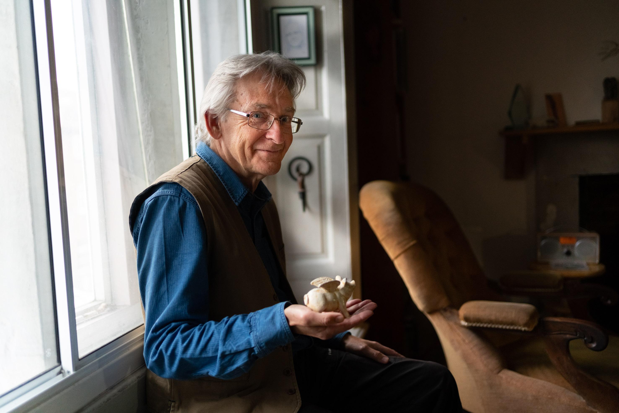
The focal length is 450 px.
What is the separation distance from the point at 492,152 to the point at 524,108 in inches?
12.9

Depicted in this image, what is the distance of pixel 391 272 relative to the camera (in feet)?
8.30

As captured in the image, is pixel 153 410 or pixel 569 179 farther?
pixel 569 179

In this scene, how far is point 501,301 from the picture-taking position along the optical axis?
7.02 feet

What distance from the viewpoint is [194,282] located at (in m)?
0.84

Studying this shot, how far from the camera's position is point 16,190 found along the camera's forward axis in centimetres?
84

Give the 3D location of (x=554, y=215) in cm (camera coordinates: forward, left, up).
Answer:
(275, -149, -5)

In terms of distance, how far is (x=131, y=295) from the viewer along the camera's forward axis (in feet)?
3.98

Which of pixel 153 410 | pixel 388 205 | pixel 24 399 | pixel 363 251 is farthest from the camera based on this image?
pixel 363 251

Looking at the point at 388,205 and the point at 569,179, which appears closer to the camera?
the point at 388,205

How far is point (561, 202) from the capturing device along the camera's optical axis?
8.96ft

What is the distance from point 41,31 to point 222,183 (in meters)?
0.46

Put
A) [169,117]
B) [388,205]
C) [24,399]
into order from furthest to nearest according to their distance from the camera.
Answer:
1. [388,205]
2. [169,117]
3. [24,399]

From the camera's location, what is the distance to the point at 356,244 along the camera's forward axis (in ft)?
6.67

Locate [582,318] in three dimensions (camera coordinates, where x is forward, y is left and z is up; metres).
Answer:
(2.13, -1.29, -0.53)

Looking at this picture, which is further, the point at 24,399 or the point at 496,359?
the point at 496,359

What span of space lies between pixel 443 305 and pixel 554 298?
822 mm

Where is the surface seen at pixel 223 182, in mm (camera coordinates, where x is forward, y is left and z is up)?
(1050, 199, 55)

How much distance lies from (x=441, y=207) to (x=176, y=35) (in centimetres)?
133

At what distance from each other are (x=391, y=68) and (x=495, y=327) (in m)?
1.56

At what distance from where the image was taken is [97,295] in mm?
1108

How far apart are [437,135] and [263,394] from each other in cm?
238

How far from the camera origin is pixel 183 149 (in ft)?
4.82
